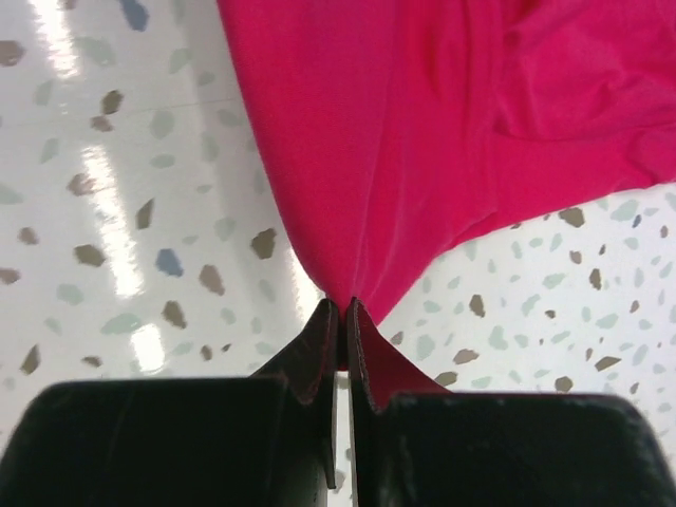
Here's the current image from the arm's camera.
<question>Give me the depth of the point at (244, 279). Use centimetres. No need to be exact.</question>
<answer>Approximately 26 centimetres.</answer>
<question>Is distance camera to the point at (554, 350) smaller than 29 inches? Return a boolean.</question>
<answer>True</answer>
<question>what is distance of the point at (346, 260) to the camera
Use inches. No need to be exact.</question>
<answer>It's roughly 6 inches from the lens.</answer>
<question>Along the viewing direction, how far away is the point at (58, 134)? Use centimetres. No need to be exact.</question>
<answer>That's 22 centimetres.</answer>
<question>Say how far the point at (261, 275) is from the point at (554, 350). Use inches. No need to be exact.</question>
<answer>Close to 10 inches.</answer>
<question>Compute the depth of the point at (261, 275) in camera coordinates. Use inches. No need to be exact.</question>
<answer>10 inches from the camera.</answer>
